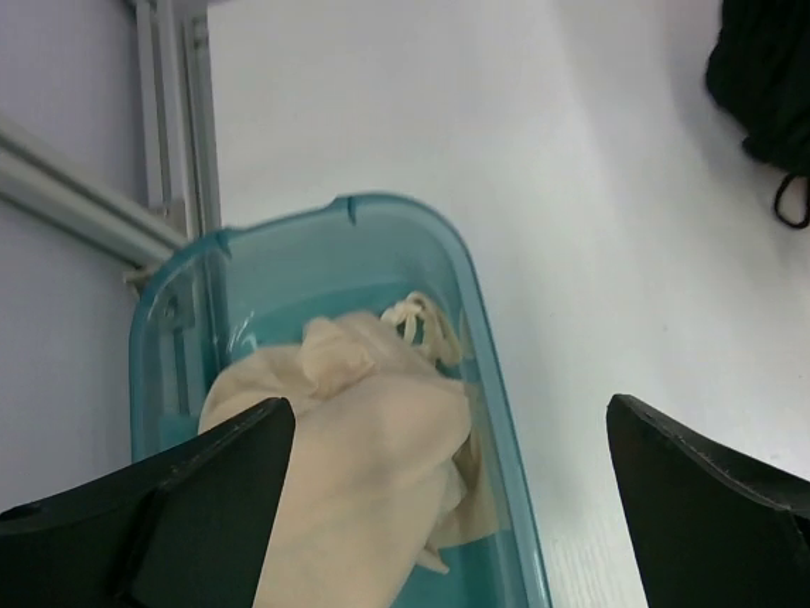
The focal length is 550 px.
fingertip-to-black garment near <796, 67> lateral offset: Right by 194 mm
